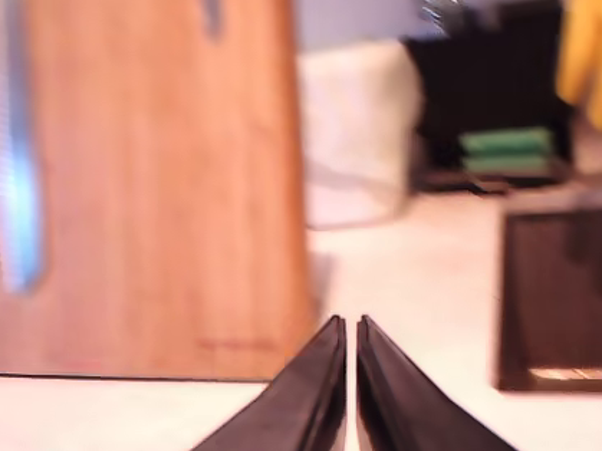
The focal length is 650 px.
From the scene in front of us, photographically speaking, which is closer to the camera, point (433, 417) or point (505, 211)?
point (433, 417)

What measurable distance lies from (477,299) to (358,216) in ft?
0.74

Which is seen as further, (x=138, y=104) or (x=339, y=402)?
(x=138, y=104)

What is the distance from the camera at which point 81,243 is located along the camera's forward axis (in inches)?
17.09

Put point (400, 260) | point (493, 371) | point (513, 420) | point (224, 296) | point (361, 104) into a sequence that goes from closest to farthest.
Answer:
point (513, 420)
point (493, 371)
point (224, 296)
point (400, 260)
point (361, 104)

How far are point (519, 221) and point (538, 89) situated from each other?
0.14 metres

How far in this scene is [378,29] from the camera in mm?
794

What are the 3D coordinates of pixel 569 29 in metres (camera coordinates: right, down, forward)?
(0.236, -0.173, 0.557)

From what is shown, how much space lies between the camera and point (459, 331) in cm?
41.2

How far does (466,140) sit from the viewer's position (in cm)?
71.2

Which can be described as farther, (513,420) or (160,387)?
(160,387)

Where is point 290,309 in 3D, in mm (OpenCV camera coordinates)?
(-6, 49, 382)

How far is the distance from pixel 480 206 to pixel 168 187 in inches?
14.66

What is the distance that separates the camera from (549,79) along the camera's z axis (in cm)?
66.8

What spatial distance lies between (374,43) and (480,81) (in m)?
0.15

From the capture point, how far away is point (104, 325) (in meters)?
0.43

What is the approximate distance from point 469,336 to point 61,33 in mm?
328

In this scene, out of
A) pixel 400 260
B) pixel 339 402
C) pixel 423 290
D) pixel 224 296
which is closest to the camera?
pixel 339 402

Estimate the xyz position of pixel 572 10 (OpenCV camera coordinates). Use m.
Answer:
(0.239, -0.190, 0.558)

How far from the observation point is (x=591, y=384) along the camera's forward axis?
1.150 ft

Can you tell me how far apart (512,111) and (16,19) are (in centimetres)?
48.8

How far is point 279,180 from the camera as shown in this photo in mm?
384

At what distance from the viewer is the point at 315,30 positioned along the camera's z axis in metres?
0.82
